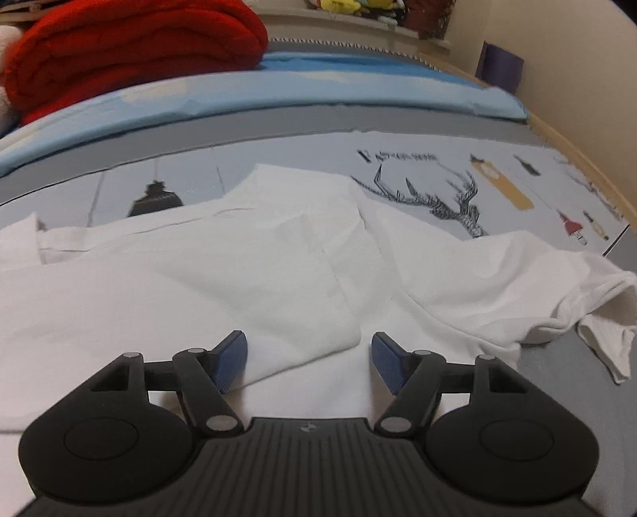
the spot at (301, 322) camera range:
160 mm
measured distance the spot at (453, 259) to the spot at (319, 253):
101 mm
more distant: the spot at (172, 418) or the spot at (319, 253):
the spot at (319, 253)
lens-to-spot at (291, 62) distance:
639 mm
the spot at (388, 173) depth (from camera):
331 mm
